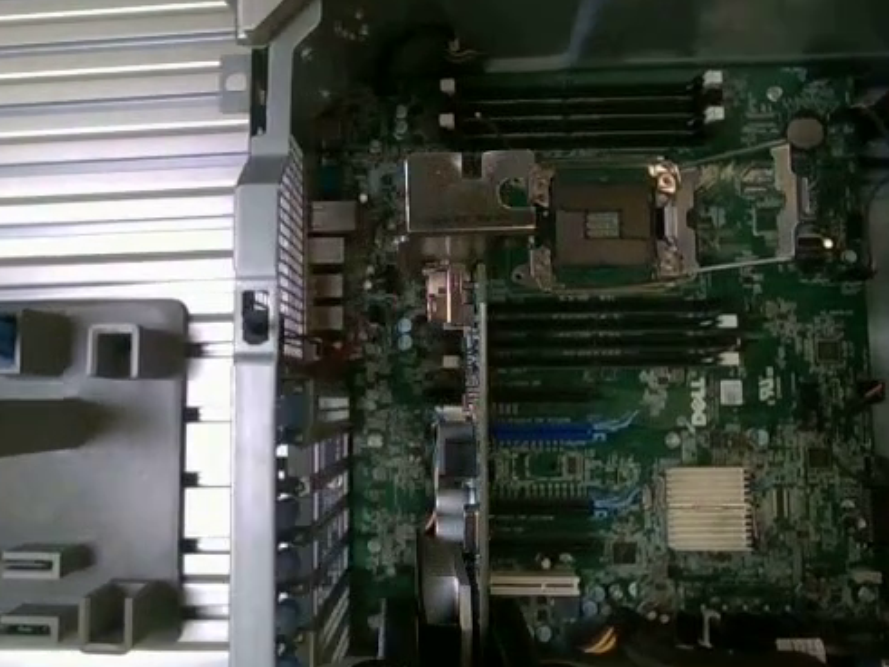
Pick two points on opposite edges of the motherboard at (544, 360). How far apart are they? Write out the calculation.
True span ≈ 28.7 cm
Endpoints: (350, 373), (867, 339)
Span in pixels = √((867 − 350)² + (373 − 339)²) = 518 px
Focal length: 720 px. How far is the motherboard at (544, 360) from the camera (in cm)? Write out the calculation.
Distance = focal length × true span / span in pixels = 720 × 28.7 / 518 = 39.9 cm
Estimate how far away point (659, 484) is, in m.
0.39
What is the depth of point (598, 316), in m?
0.40
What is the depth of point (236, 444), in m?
0.26
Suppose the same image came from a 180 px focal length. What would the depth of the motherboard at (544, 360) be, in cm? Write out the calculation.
Distance = focal length × true span / span in pixels = 180 × 28.7 / 518 = 10.0 cm
